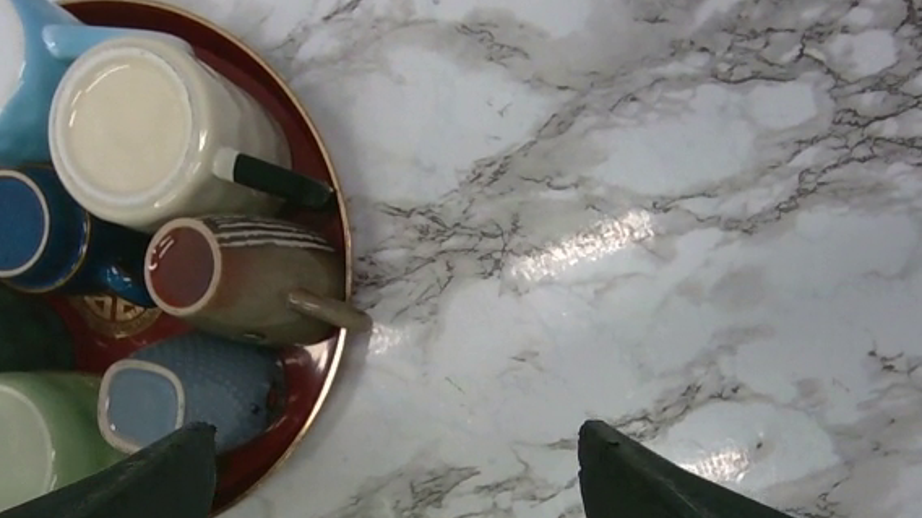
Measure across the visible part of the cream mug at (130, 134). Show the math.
Real size: about 10.2 cm
Endpoints: (52, 145), (270, 115)
Apparent size = sqrt((270 - 52)^2 + (145 - 115)^2) = 220 px
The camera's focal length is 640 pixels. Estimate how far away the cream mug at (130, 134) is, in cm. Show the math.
Depth = focal length * real size / apparent size = 640 * 10.2 / 220 = 29.7 cm
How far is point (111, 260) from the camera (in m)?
0.325
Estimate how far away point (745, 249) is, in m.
0.318
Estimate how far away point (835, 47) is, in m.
0.306
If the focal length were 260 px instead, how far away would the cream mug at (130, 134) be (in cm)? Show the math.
Depth = focal length * real size / apparent size = 260 * 10.2 / 220 = 12.1 cm
